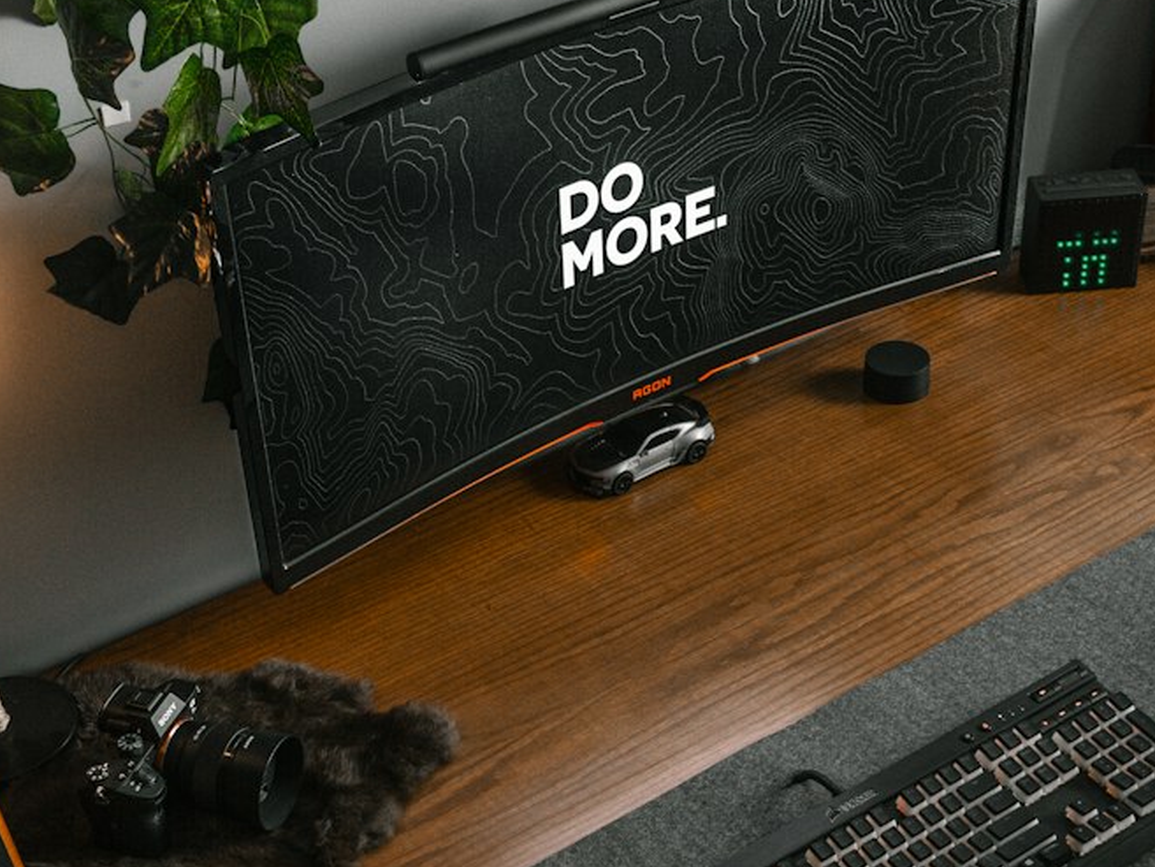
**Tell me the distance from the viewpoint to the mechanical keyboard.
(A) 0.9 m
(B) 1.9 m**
(B) 1.9 m

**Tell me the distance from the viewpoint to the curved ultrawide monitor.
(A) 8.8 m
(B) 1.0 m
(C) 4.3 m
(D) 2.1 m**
(D) 2.1 m

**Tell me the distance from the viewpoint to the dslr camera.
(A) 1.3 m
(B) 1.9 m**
(B) 1.9 m

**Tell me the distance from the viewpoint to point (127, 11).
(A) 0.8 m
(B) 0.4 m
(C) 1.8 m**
(C) 1.8 m

